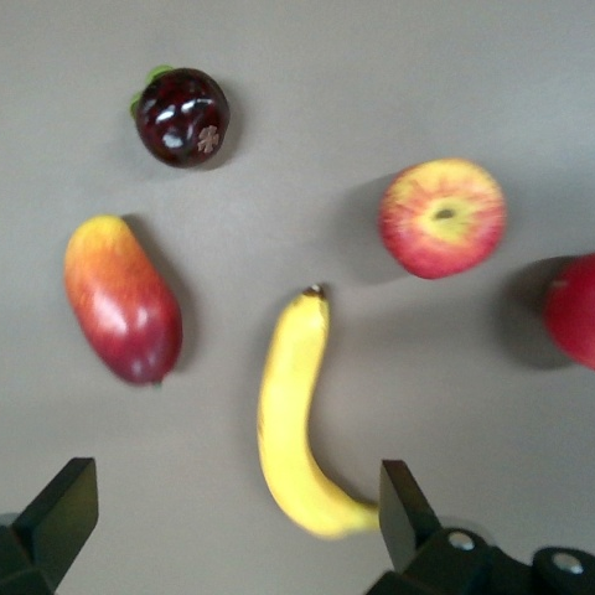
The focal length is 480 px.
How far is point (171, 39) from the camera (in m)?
0.330
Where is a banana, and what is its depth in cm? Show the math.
Location: (311, 501)
Opposite edges: (278, 320), (331, 538)
Size in the image = √((331 - 278)² + (538 - 320)²) = 224 px
Physical size ≈ 17.0 cm
Distance from the camera = focal length · physical size / size in the image = 480 · 17.0 / 224 = 36.4 cm
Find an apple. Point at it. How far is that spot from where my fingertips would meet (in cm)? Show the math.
Where the fingertips would meet: at (237, 484), depth ≈ 16.4 cm
Apple: at (441, 222), depth ≈ 27.5 cm
Forward = object depth - fingertip depth = 27.5 - 16.4 = 11.1 cm
Right of the fingertips ≈ 11.0 cm
Down from the fingertips ≈ -10.8 cm
Straight-line distance = √(forward² + right² + down²) = √(11.1² + 11.0² + (-10.8)²) = 19.0 cm
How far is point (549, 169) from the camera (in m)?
0.319
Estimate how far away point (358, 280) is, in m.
0.347
